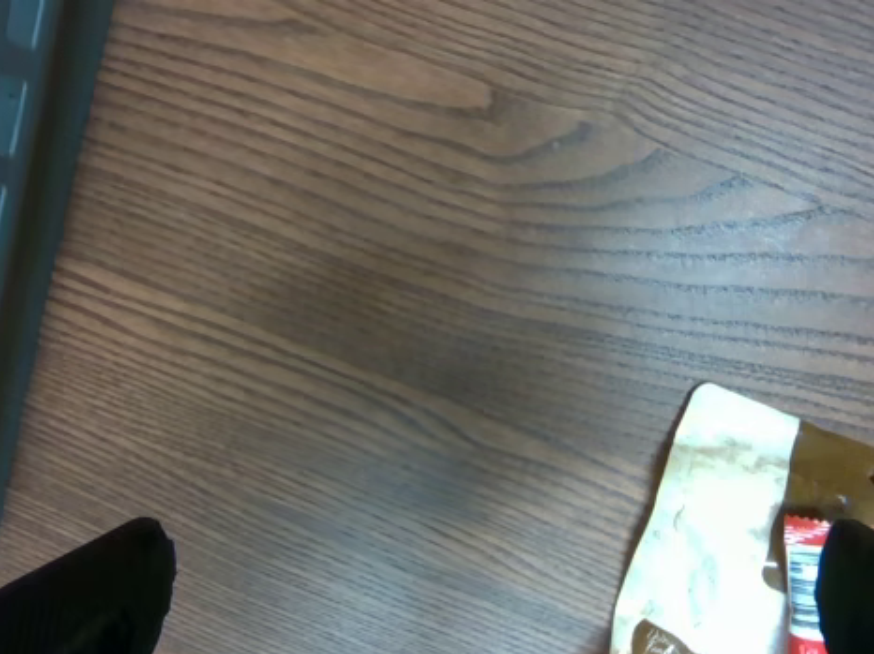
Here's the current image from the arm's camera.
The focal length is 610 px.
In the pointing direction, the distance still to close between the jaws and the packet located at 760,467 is 0.12 metres.
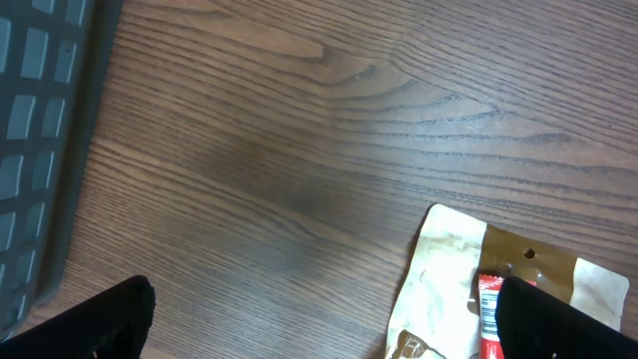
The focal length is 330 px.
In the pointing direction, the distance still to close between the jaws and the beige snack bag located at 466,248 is 0.12 metres.
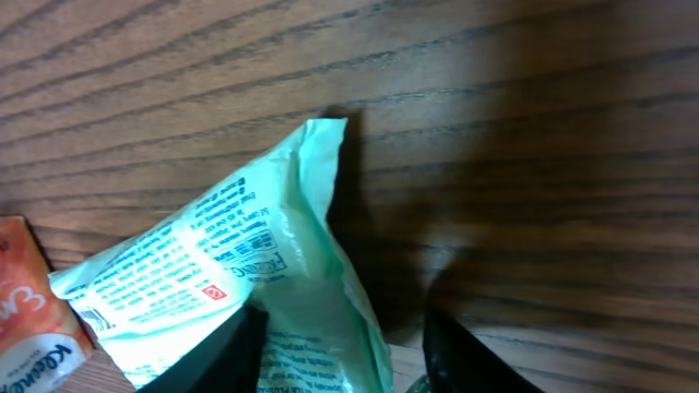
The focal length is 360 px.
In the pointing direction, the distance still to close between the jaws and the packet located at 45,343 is 0.04 metres.
